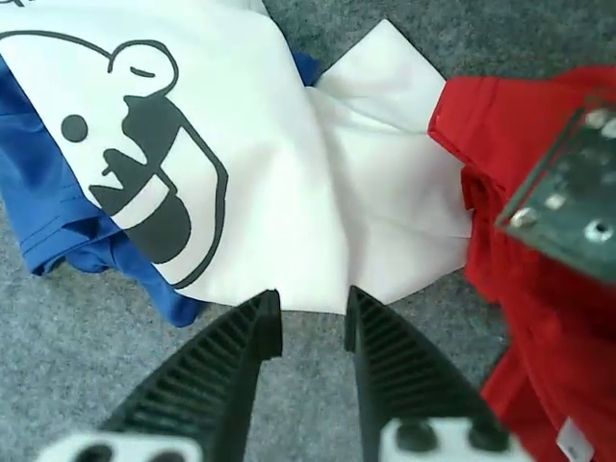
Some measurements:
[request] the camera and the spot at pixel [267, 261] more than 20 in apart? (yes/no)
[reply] no
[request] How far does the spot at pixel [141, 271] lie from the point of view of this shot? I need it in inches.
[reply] About 8.7 in from the camera.
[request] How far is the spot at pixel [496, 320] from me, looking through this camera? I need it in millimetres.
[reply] Its depth is about 226 mm.
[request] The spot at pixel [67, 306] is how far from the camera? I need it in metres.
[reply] 0.255 m, roughly.
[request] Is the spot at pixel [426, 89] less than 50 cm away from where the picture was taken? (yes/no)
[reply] yes
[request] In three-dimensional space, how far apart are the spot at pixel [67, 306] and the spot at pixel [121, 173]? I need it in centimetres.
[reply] Around 13.3 cm.
